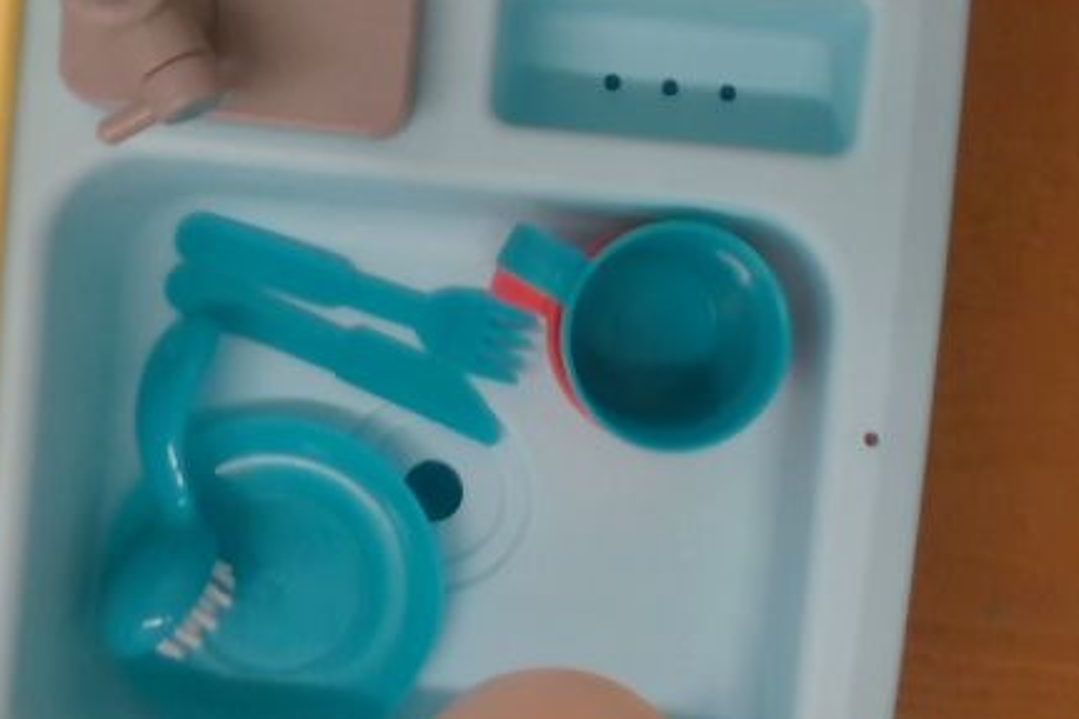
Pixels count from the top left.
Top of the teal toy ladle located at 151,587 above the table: 8 centimeters
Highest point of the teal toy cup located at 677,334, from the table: 11 centimeters
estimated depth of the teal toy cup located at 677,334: 42 centimeters
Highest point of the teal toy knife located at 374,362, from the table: 4 centimeters
